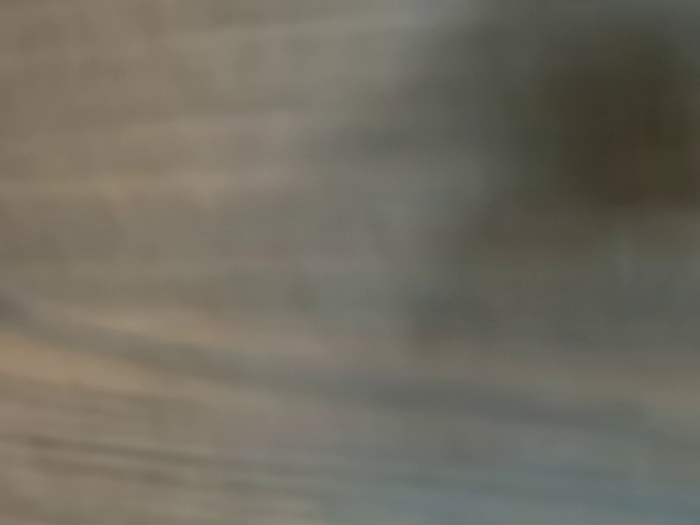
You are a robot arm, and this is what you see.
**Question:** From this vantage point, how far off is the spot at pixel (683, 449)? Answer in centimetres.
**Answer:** Maybe 14.2 cm.

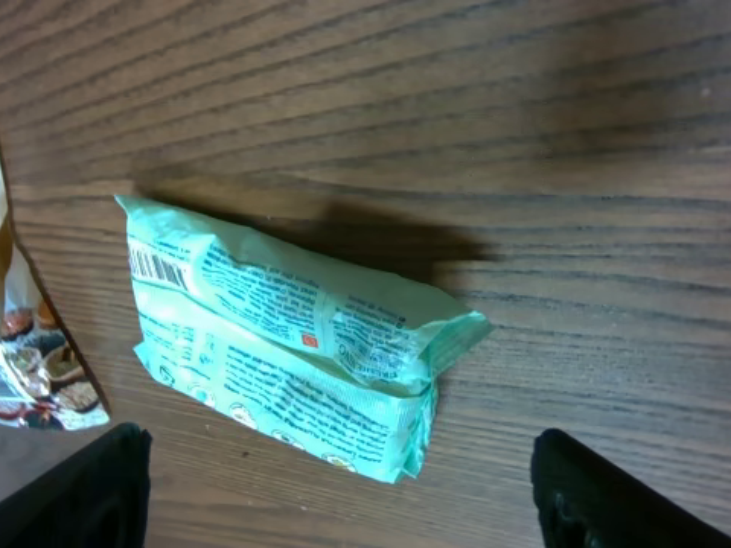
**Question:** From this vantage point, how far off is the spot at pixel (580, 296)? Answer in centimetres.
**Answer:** Maybe 13.7 cm.

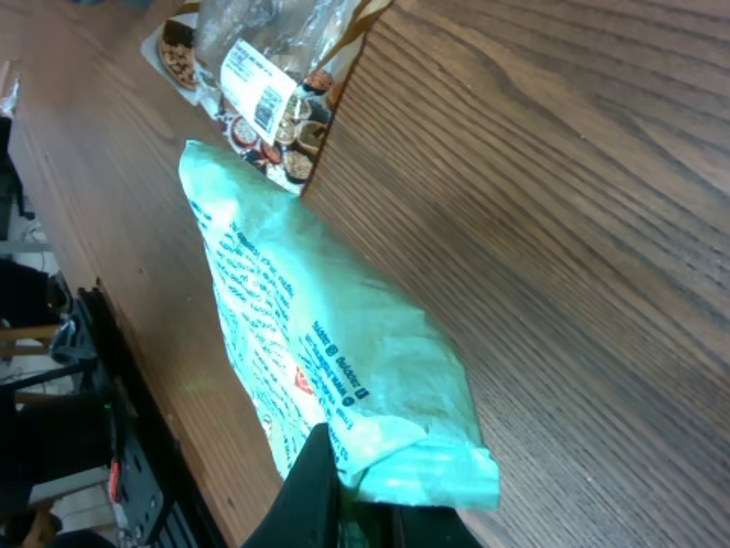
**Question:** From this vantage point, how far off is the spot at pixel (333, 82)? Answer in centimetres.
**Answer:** Maybe 26.3 cm.

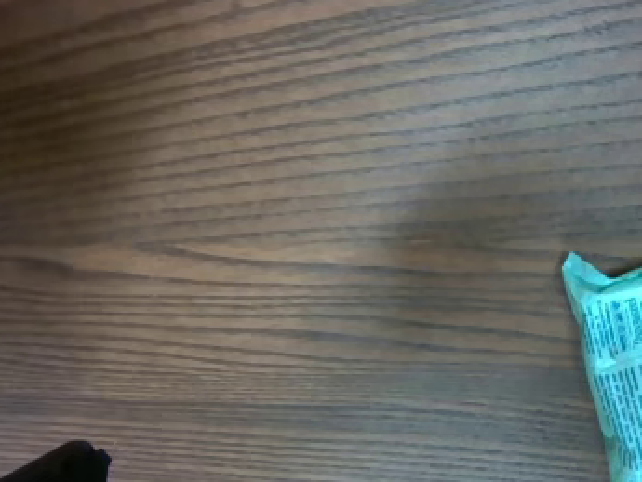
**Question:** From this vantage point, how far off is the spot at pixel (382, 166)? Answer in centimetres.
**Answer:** Maybe 25.3 cm.

